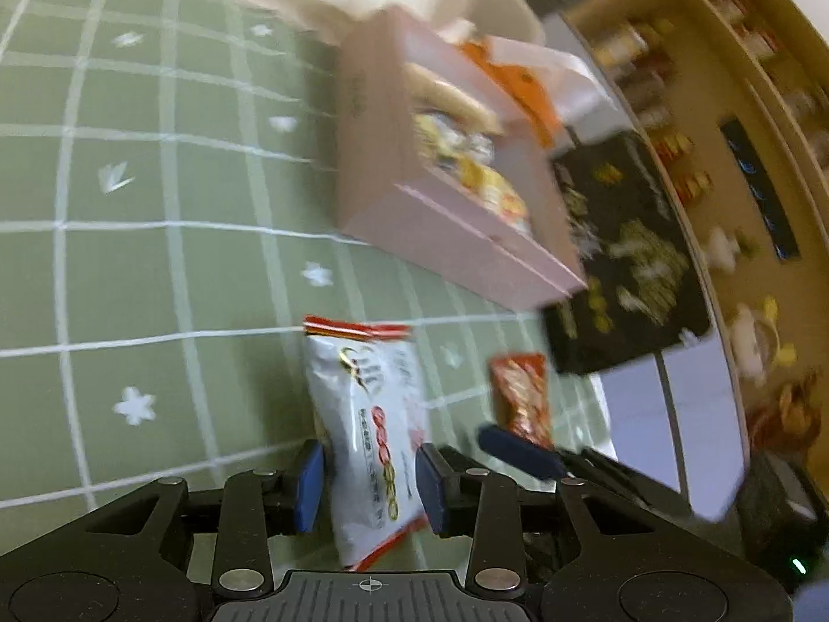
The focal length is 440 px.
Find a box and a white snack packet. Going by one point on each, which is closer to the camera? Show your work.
Box: at (401, 205), depth ≈ 21.5 cm
White snack packet: at (362, 370), depth ≈ 16.0 cm
Compare the depths: 16.0 < 21.5
Closer: white snack packet
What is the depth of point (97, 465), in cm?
12.2
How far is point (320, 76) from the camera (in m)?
0.267
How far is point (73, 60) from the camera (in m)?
0.142
